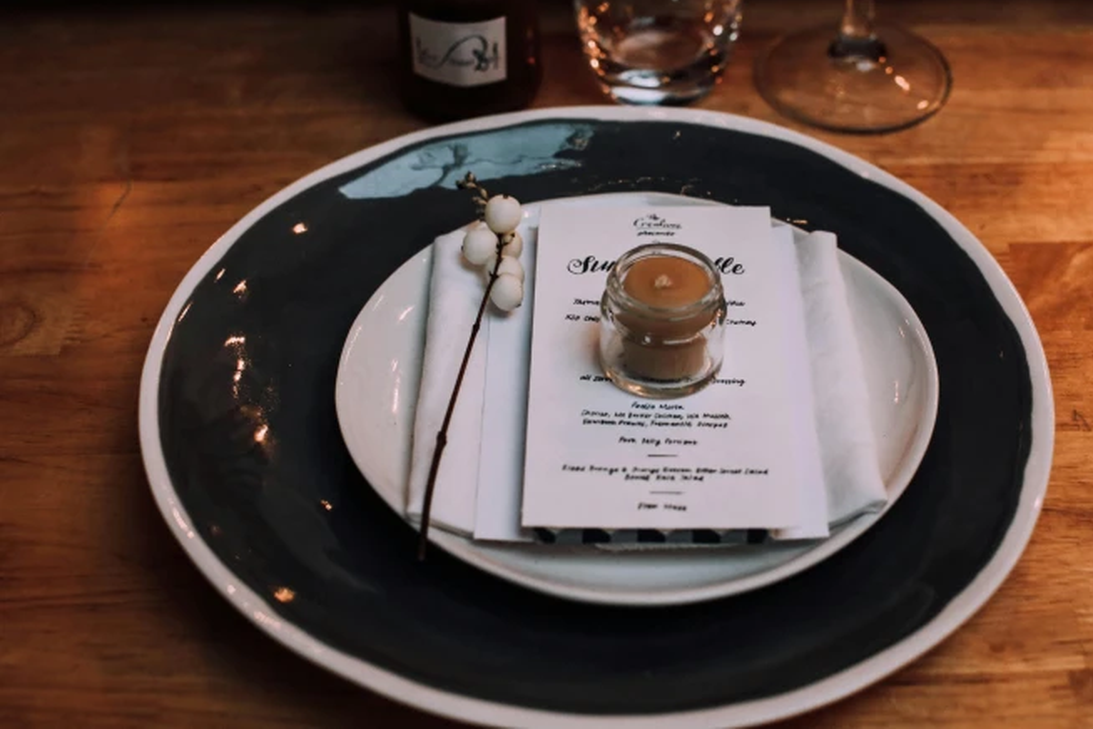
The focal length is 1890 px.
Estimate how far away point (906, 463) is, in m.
0.608
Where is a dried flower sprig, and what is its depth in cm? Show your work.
Location: (502, 293)
Opposite edges: (421, 557), (505, 196)
Span in pixels = √((505 - 421)² + (557 - 196)²) = 371 px
Physical span ≈ 13.1 cm
Distance from the camera = focal length × physical span / span in pixels = 1890 × 13.1 / 371 = 66.7 cm
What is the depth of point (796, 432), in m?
0.616
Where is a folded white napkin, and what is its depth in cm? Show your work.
Location: (467, 422)
Opposite edges: (420, 392), (864, 382)
Span in pixels = √((864 - 420)² + (392 - 382)²) = 444 px
Physical span ≈ 14.8 cm
Distance from the camera = focal length × physical span / span in pixels = 1890 × 14.8 / 444 = 63.0 cm
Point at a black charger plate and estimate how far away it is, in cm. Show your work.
Location: (482, 624)
Opposite edges: (141, 417), (1050, 457)
Span in pixels = √((1050 - 141)² + (457 - 417)²) = 910 px
Physical span ≈ 29.4 cm
Distance from the camera = focal length × physical span / span in pixels = 1890 × 29.4 / 910 = 61.1 cm
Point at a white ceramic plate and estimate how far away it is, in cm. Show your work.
Location: (592, 569)
Opposite edges: (341, 428), (923, 448)
Span in pixels = √((923 - 341)² + (448 - 428)²) = 582 px
Physical span ≈ 19.3 cm
Distance from the camera = focal length × physical span / span in pixels = 1890 × 19.3 / 582 = 62.7 cm
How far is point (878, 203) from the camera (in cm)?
70.6
